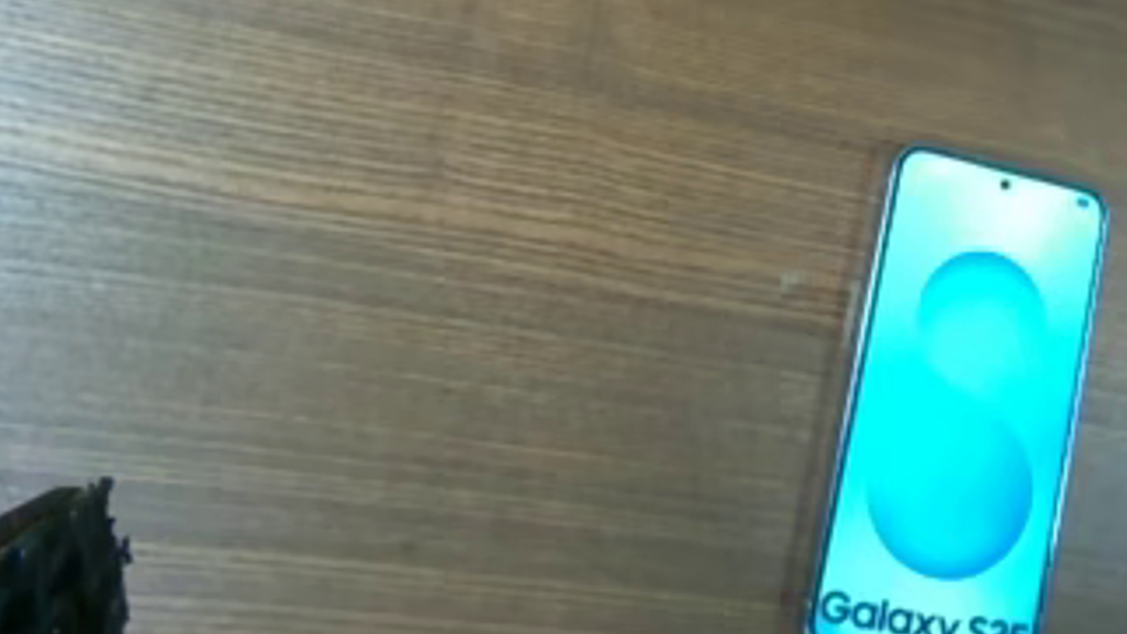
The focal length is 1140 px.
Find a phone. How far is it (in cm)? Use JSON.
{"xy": [960, 418], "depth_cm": 33.0}
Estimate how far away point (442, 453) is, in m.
0.304
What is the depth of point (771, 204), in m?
0.332
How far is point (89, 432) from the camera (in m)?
0.285
